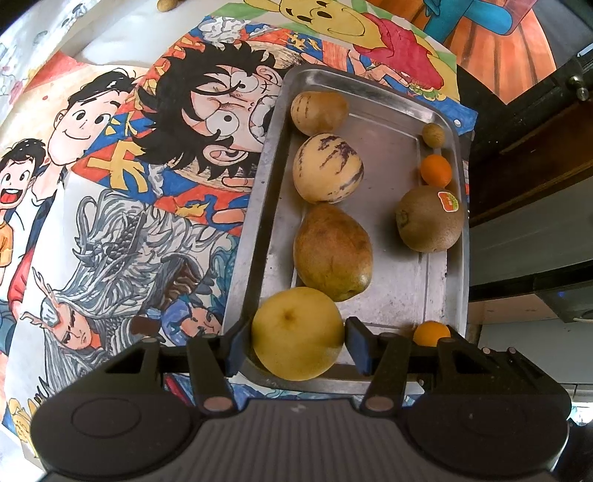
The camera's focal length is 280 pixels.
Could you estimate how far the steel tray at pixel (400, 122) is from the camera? 263 mm
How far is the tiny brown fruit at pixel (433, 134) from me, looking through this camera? 247 mm
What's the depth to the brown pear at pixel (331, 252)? 163 mm
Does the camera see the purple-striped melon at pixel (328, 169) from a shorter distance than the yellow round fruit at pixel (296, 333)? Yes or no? No
